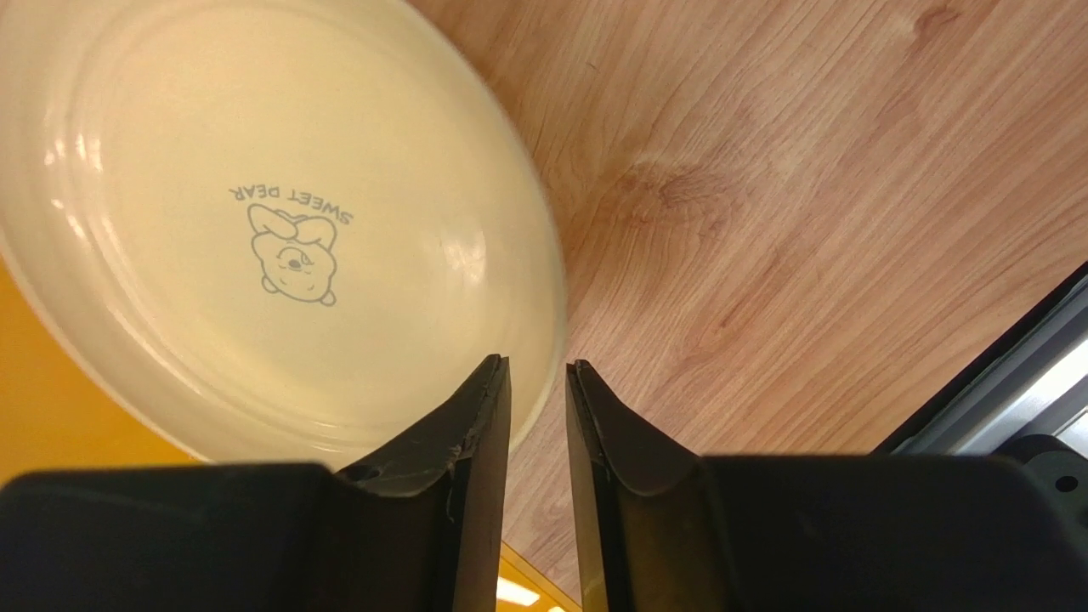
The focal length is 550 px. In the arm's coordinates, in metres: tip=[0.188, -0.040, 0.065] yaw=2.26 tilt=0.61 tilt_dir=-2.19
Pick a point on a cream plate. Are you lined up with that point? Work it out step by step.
Cream plate: pixel (281, 247)
Where the gripper would land if lowered vertically: (561, 311)
Gap right in the picture: about -0.102 m
Gap up in the picture: about 0.023 m
Picture right, in the arm's axes = (cos(yaw), sin(yaw)) = (cos(2.26), sin(2.26)) = (-0.636, 0.772)
Picture up, in the arm's axes = (-sin(yaw), cos(yaw)) = (-0.772, -0.636)
Move = gap right * picture right + gap up * picture up = -0.102 * (-0.636, 0.772) + 0.023 * (-0.772, -0.636) = (0.047, -0.093) m
Goal = tip + move = (0.188, -0.040) + (0.047, -0.093) = (0.235, -0.133) m
Distance to move = sqrt(0.047^2 + (-0.093)^2) = 0.104 m
Lined up (within 0.02 m)? 0.104 >= 0.02, so no
